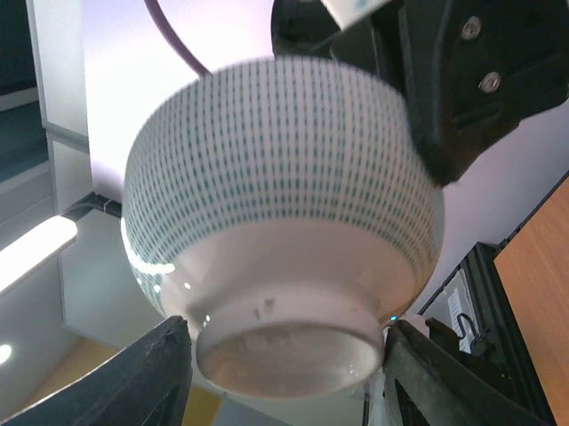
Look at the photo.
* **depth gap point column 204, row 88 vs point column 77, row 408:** 3 cm
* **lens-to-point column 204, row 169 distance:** 8 cm
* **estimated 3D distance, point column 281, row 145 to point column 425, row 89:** 5 cm
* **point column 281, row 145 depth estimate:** 8 cm
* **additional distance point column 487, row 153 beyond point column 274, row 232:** 56 cm
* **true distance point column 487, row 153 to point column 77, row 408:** 72 cm
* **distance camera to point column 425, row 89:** 9 cm
